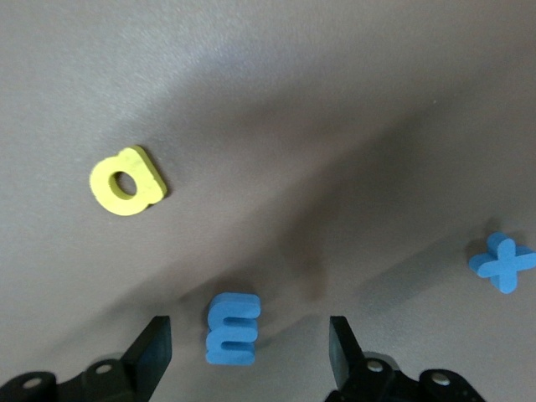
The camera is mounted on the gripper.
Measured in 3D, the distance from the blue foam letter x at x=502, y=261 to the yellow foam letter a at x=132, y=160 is 17 centimetres.
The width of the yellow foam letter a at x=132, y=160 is 3 centimetres.
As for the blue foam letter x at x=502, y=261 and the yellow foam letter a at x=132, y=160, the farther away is the blue foam letter x.
